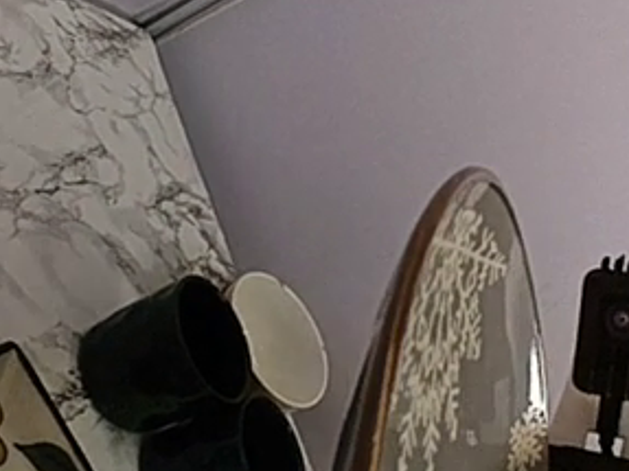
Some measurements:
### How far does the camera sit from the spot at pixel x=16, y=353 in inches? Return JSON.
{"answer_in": 15.2}

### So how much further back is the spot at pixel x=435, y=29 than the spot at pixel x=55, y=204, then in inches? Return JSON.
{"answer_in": 9.2}

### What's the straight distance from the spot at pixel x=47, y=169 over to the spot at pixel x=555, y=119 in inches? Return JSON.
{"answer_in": 19.0}

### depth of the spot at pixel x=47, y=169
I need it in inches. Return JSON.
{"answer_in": 20.6}

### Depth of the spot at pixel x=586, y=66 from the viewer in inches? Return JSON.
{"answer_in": 27.7}

